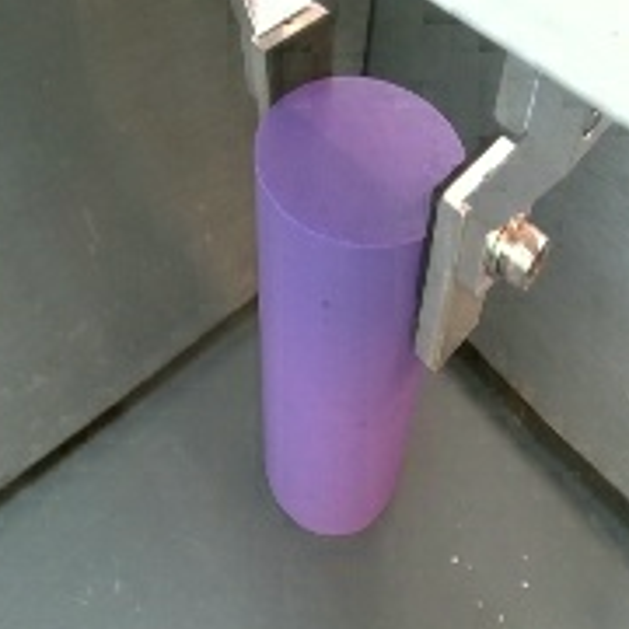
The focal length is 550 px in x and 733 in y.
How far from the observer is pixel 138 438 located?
0.203 metres

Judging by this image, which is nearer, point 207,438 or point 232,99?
point 207,438

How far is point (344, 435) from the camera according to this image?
162 mm

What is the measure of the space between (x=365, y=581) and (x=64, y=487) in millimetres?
108

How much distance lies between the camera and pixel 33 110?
0.617 feet

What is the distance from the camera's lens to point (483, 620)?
17.3cm

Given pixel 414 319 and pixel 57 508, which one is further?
pixel 57 508

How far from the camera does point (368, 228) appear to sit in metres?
0.124

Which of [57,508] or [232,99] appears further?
[232,99]

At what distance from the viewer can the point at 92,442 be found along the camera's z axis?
0.660ft

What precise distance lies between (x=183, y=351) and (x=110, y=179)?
0.185ft

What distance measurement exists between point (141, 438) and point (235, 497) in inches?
1.59

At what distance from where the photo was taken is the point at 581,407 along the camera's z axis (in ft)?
0.640

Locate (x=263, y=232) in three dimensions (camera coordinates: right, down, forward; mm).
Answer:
(-13, -15, 139)

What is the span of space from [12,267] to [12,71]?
48mm

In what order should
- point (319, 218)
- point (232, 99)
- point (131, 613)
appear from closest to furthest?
point (319, 218) < point (131, 613) < point (232, 99)

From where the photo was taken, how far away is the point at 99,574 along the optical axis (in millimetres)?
176

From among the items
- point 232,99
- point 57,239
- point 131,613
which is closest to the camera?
point 131,613

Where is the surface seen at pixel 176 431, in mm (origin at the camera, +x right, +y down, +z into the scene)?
(-52, 33, 205)

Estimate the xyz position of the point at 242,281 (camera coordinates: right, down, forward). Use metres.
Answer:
(-0.029, -0.010, 0.227)

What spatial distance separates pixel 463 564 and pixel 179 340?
12.2 centimetres

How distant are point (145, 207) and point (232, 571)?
10.4cm

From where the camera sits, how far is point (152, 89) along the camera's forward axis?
0.209 meters
